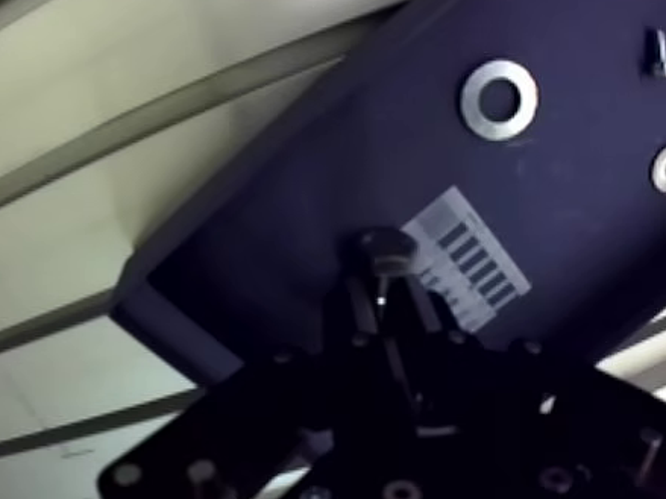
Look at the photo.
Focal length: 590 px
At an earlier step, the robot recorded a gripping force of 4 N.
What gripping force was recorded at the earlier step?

The recorded gripping force was 4 N.

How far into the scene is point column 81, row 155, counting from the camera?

16.6 cm

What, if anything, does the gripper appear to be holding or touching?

A small, dark, rounded object.

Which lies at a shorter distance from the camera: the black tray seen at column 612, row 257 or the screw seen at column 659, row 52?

The screw

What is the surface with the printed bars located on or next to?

It is on the dark, bluish-purple surface, next to the tip of the gripper.

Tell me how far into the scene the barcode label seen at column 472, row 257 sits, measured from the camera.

18.3 cm

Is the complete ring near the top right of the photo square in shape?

No, it is round.

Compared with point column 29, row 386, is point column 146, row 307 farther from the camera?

No

